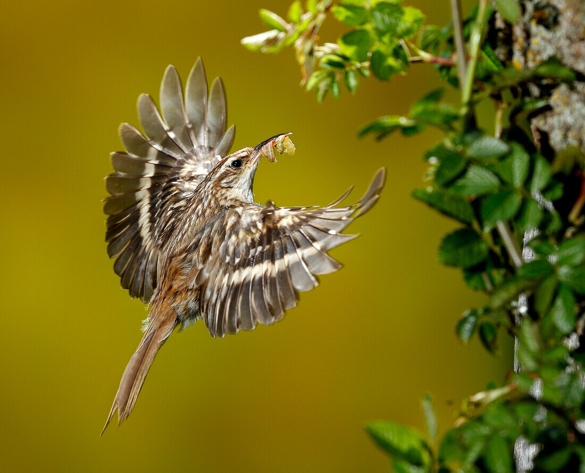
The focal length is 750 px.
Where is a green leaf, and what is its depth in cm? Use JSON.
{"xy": [400, 441], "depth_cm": 34.2}
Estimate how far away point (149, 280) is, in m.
0.497
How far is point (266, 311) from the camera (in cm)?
42.9
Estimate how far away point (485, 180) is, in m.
0.341
